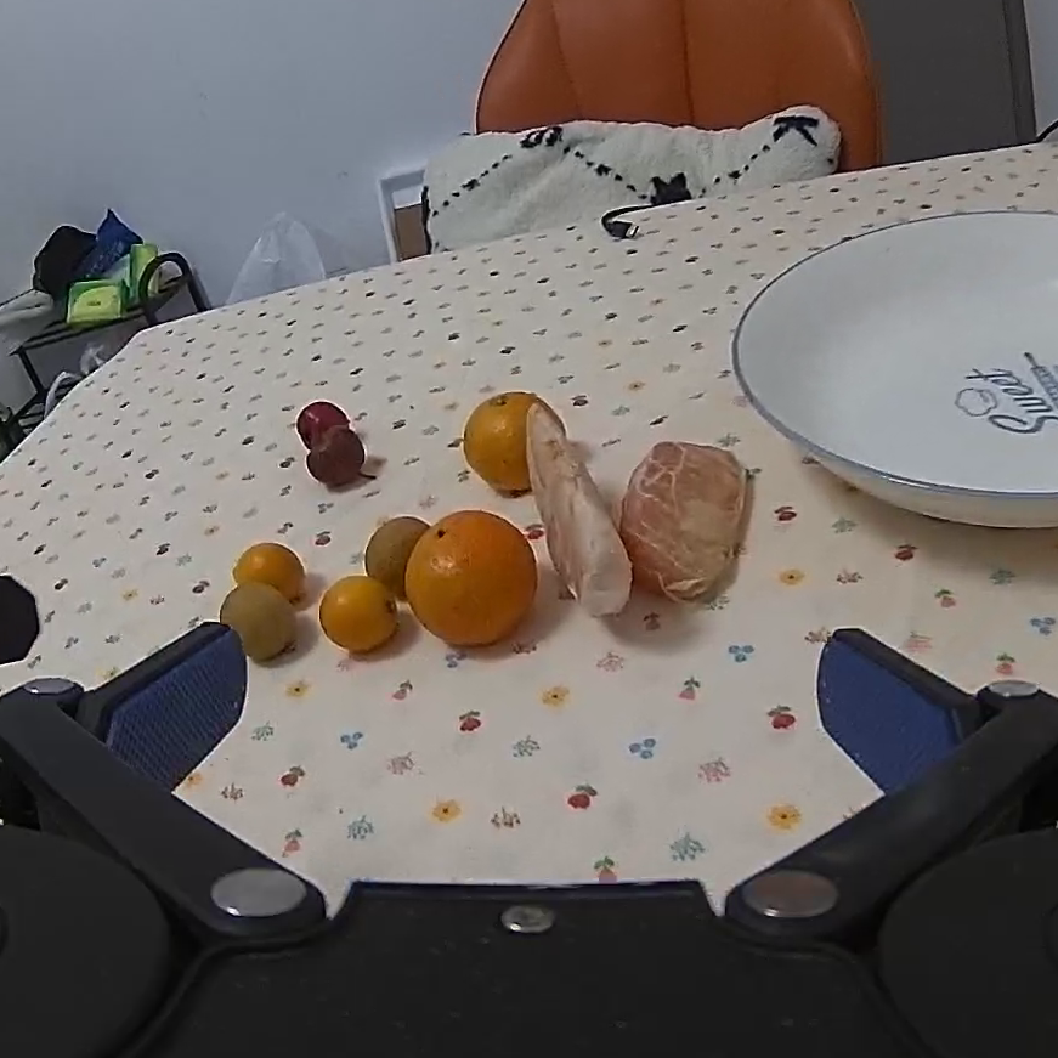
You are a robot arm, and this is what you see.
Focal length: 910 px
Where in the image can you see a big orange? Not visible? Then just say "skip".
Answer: (473, 577)
